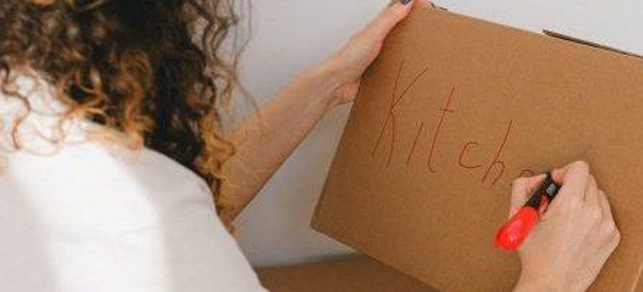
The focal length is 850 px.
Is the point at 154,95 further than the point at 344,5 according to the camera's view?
No

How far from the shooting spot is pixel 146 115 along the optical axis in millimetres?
590

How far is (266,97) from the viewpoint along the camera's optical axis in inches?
41.2

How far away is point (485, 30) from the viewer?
0.75m

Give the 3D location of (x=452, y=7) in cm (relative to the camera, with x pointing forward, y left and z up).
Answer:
(104, -16, 17)

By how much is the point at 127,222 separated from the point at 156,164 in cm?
5

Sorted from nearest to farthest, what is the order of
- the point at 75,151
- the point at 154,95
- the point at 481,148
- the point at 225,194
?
1. the point at 75,151
2. the point at 154,95
3. the point at 481,148
4. the point at 225,194

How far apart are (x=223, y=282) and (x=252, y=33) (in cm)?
51

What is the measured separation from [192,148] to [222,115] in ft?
1.27

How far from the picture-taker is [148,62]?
57 centimetres

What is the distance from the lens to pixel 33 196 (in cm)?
49

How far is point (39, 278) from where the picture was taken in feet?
1.61

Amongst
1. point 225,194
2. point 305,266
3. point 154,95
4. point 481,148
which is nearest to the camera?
point 154,95

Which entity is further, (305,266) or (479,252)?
(305,266)

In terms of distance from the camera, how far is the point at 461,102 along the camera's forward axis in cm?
76

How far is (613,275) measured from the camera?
673mm

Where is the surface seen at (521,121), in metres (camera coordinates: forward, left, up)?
(0.72, -0.17, 0.02)

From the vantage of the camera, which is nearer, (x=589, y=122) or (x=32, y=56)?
(x=32, y=56)

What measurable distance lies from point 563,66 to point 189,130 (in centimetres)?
31

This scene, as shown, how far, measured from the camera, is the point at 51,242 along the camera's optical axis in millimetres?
490

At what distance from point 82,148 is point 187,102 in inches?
5.8

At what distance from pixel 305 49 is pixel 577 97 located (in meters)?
0.41

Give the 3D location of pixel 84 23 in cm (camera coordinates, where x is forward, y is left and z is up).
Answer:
(54, 15, 8)
